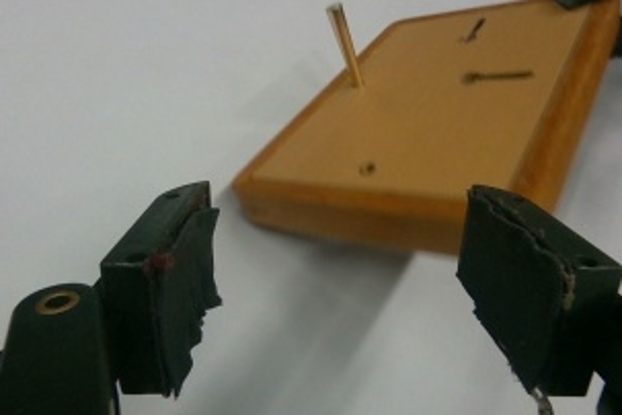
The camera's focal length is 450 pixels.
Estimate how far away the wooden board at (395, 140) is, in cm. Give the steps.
Physical size: about 13.5 cm
Endpoints: (251, 163), (588, 110)
Apparent size = sqrt((588 - 251)^2 + (163 - 110)^2) = 341 px
Distance = focal length * physical size / apparent size = 450 * 13.5 / 341 = 17.8 cm
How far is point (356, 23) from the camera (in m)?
0.301
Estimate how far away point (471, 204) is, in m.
0.095
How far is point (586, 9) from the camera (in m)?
0.205
